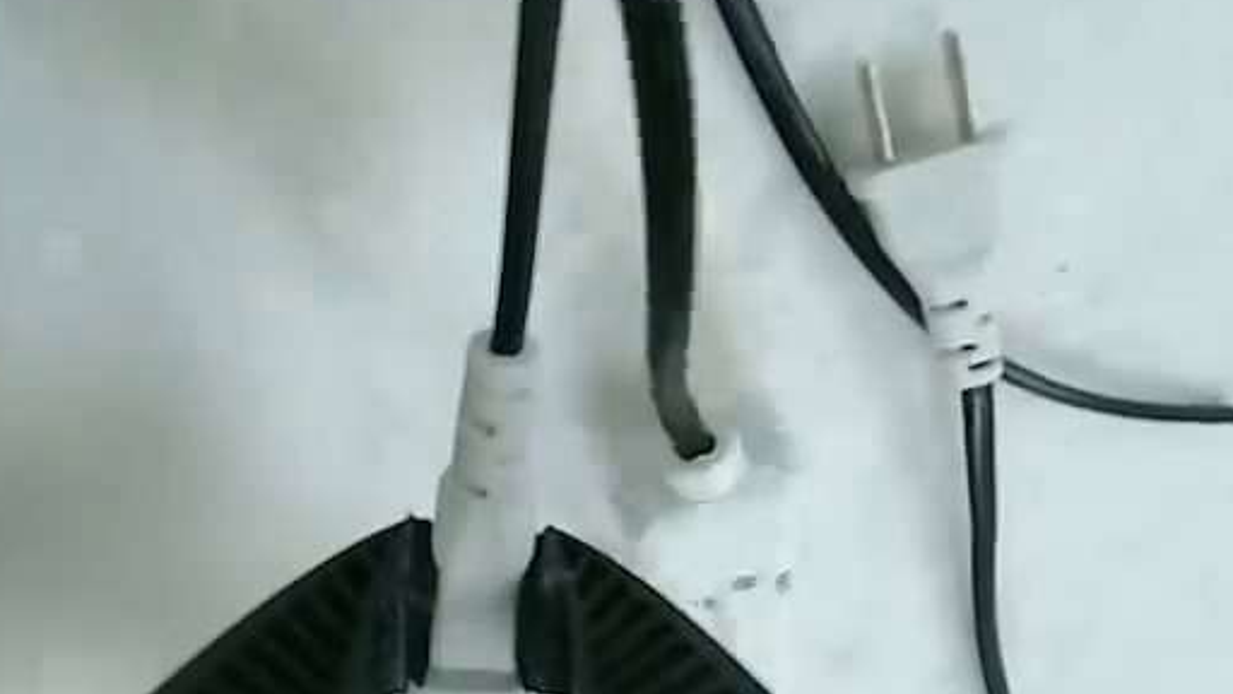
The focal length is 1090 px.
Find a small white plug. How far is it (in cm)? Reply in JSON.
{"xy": [930, 186], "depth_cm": 16.6}
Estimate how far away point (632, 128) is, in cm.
17.5
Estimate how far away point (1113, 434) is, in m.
0.193
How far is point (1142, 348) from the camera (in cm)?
18.7
